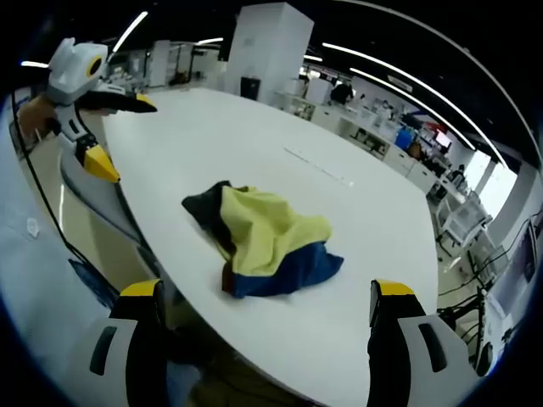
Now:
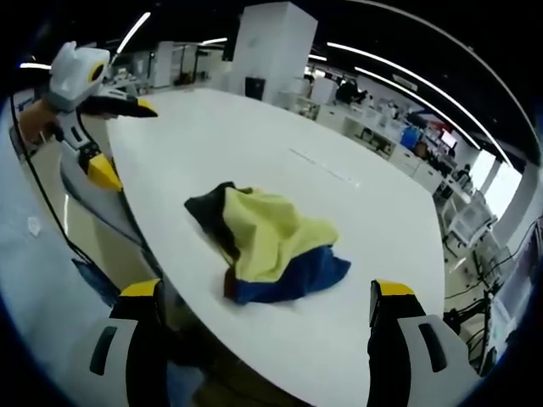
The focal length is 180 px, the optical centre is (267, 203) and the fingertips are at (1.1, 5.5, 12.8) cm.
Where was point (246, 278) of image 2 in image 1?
[243, 272]
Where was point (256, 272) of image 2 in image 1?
[253, 266]
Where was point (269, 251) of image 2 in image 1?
[265, 246]
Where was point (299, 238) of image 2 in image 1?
[293, 234]
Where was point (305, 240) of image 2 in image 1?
[299, 236]
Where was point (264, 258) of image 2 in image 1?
[260, 253]
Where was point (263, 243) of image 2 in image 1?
[259, 239]
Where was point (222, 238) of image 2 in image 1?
[219, 234]
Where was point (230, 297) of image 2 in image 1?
[228, 290]
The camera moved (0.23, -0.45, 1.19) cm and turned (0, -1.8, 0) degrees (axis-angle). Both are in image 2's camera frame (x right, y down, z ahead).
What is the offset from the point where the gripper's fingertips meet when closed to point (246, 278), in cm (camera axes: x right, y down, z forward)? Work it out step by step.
Match in image 1: (243, 272)
Lens distortion: small
Without the rotation = (243, 272) rotated by (0, 1.8, 0) degrees = (249, 272)
Disparity in y = 272 - 278 = -6 px, too small to triangulate
Estimated depth ≈ 22.4 cm
Right of the camera ≈ -2.8 cm
Down from the camera ≈ 9.9 cm
From the fingertips = (right, down, depth) - fingertips = (-2.8, 9.9, 22.4) - (1.1, 5.5, 12.8) = (-3.9, 4.4, 9.6) cm
Between the fingers? no
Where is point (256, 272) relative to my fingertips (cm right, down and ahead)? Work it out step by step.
Match in image 1: (253, 266)
Lens distortion: small
Without the rotation = (253, 266) rotated by (0, 1.8, 0) degrees = (259, 266)
Disparity in y = 266 - 272 = -6 px, too small to triangulate
Estimated depth ≈ 23.1 cm
Right of the camera ≈ -1.5 cm
Down from the camera ≈ 9.3 cm
From the fingertips = (right, down, depth) - fingertips = (-1.5, 9.3, 23.1) - (1.1, 5.5, 12.8) = (-2.6, 3.8, 10.3) cm
Between the fingers? no
